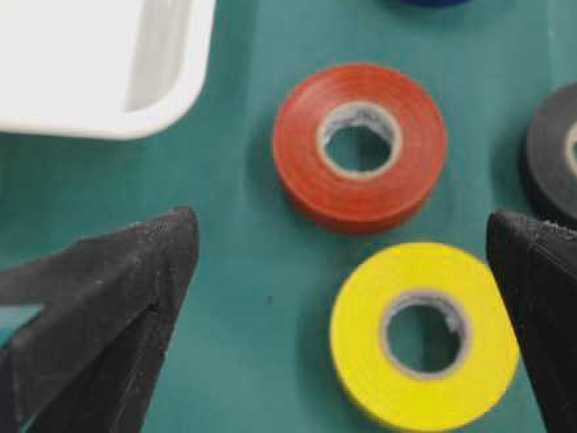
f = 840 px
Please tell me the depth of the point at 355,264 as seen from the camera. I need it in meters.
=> 0.355
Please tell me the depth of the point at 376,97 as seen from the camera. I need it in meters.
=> 0.362
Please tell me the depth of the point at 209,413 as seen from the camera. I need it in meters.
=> 0.335
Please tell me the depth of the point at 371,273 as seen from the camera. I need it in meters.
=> 0.335
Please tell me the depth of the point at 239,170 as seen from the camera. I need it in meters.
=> 0.370
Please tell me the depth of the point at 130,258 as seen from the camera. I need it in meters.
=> 0.131
